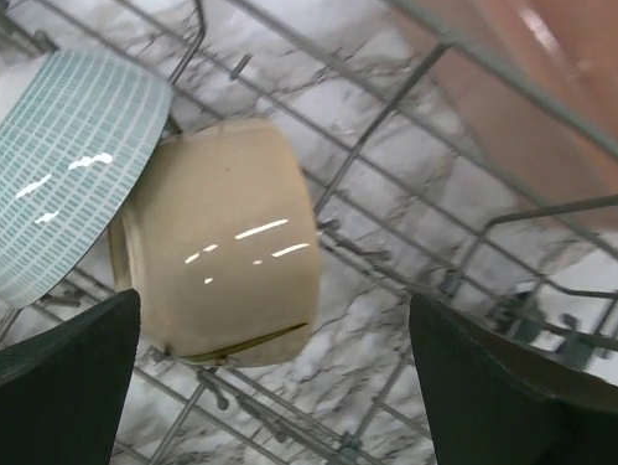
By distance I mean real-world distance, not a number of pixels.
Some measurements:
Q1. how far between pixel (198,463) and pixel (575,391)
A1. 278 mm.

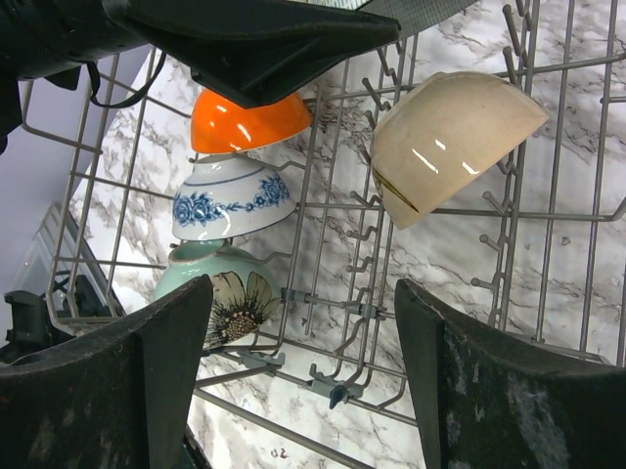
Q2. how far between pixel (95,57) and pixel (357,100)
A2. 267 mm.

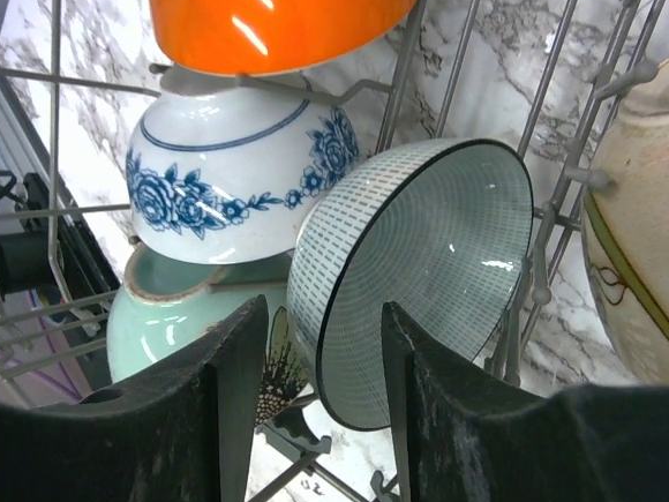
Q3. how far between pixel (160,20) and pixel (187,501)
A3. 173 mm.

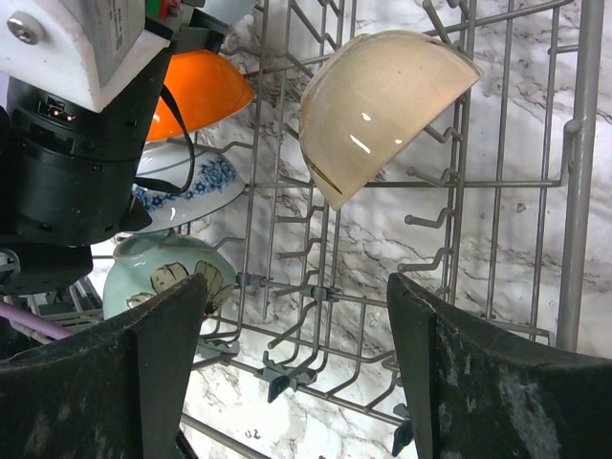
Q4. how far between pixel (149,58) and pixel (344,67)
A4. 108 mm.

